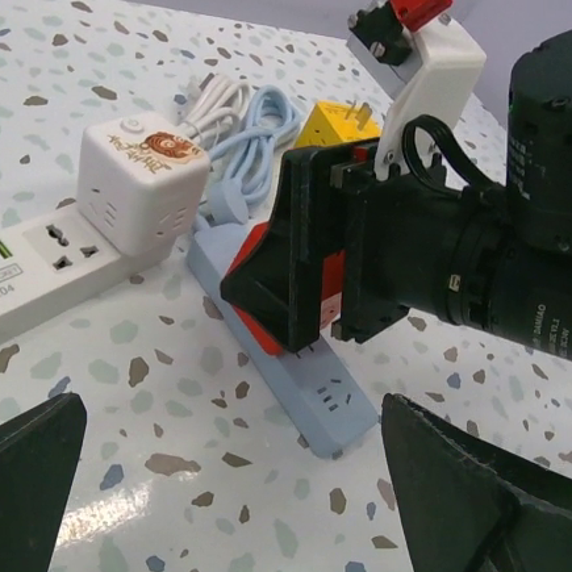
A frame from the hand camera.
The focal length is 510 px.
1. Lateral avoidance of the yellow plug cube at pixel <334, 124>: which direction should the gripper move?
left
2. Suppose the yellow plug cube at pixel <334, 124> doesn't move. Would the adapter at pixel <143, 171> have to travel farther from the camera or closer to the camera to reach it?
farther
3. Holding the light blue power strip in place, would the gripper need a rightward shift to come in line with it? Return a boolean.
true
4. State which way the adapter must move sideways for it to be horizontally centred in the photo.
right
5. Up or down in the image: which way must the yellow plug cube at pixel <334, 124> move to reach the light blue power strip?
down
